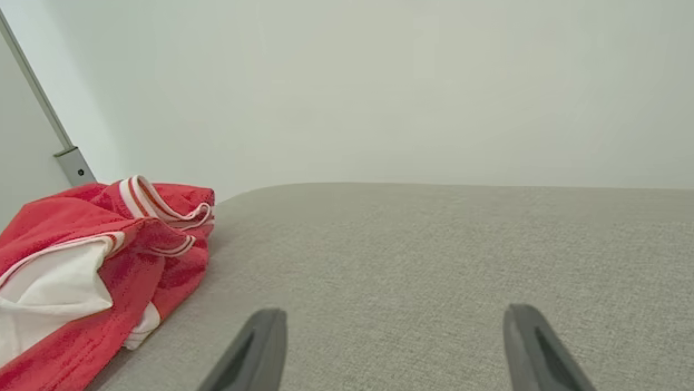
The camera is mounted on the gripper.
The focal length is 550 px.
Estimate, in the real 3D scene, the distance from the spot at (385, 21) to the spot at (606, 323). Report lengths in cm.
51.6
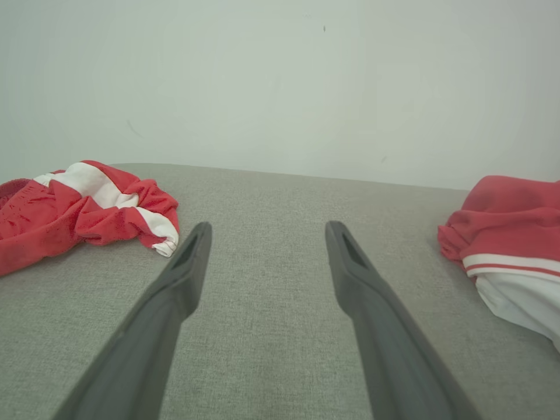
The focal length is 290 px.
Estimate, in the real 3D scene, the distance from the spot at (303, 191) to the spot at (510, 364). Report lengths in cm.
30.8
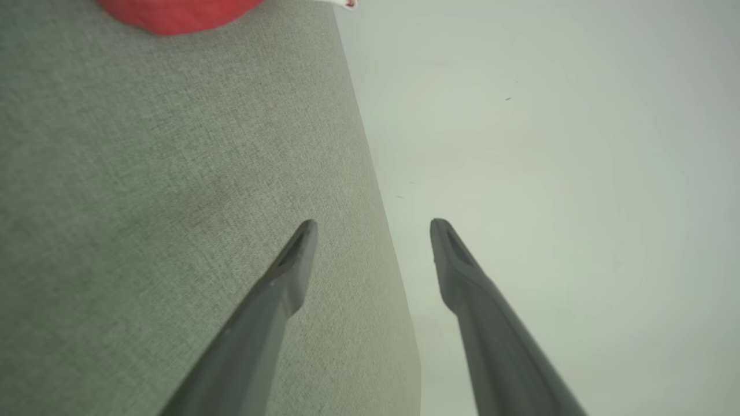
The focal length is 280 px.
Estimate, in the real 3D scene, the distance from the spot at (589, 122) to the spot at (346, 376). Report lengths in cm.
64.0
